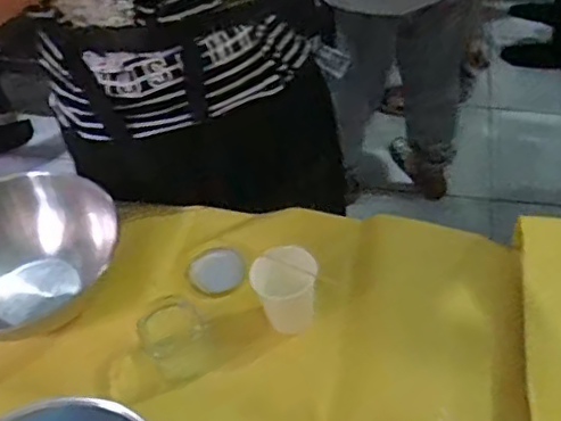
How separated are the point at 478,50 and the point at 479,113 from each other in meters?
0.226

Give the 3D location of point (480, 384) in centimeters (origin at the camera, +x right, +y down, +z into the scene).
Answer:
(21.9, 19.0, 70.3)

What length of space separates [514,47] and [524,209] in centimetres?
77.6

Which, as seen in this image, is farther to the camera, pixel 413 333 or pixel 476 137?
pixel 476 137

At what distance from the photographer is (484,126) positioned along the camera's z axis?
5.740 feet

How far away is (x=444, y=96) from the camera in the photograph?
1.628m

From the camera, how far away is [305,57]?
0.843m

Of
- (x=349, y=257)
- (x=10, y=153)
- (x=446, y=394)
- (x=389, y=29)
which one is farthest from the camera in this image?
(x=10, y=153)

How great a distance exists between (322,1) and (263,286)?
73.6cm

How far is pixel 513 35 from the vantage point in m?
2.038

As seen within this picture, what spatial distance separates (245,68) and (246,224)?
19.7 cm

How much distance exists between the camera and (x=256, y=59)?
0.779m

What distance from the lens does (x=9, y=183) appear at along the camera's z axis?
780mm

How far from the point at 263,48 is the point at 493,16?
150.3 cm

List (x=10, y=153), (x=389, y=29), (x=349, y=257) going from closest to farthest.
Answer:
(x=349, y=257) → (x=389, y=29) → (x=10, y=153)

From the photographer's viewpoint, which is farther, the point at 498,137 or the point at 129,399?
the point at 498,137

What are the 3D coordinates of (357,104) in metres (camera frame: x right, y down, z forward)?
(0.179, -0.246, 1.497)

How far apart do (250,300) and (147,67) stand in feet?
0.960

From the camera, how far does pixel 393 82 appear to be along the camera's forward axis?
1.493 meters

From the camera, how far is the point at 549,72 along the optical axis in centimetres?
204.6

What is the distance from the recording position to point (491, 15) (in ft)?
6.715

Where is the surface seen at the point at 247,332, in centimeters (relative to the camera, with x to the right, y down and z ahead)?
(-3.9, 14.5, 77.5)

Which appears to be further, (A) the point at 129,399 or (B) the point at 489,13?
(B) the point at 489,13
